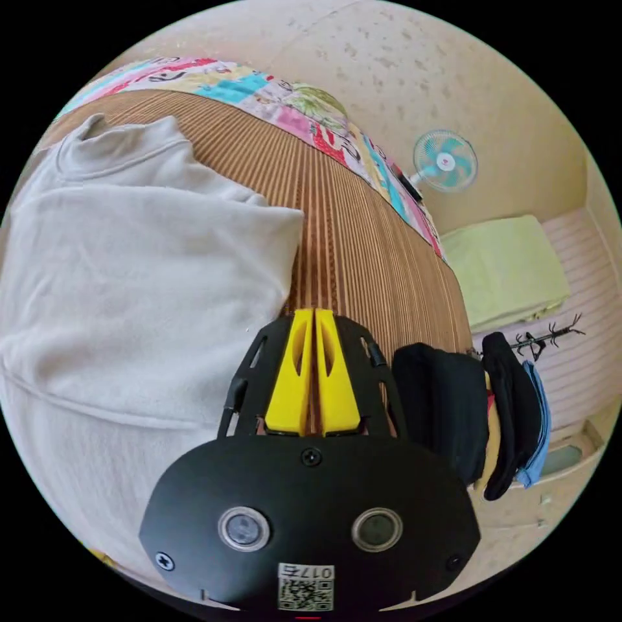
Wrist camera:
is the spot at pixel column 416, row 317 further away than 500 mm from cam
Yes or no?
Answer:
no
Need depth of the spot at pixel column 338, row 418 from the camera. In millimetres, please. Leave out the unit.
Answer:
61
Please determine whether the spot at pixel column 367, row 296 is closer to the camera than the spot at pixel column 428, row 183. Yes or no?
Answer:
yes
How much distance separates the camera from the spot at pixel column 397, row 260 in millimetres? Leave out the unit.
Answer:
386
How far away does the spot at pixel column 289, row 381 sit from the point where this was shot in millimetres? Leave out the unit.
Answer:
74
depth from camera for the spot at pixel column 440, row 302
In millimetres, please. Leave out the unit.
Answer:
525
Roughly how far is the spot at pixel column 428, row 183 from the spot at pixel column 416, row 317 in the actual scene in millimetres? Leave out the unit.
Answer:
1081
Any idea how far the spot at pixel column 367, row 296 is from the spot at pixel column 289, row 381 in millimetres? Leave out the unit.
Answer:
232
